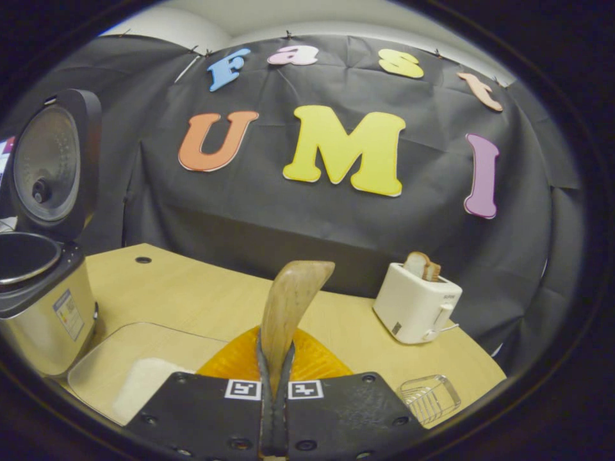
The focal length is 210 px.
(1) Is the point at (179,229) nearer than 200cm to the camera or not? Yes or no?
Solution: Yes.
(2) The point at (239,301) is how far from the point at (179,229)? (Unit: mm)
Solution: That's roughly 500mm.
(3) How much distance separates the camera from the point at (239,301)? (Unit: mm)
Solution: Roughly 435mm from the viewpoint.
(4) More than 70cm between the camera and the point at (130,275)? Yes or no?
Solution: No.
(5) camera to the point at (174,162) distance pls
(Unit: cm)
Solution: Depth: 73.7cm.
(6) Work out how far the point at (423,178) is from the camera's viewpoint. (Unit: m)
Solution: Around 0.541m.
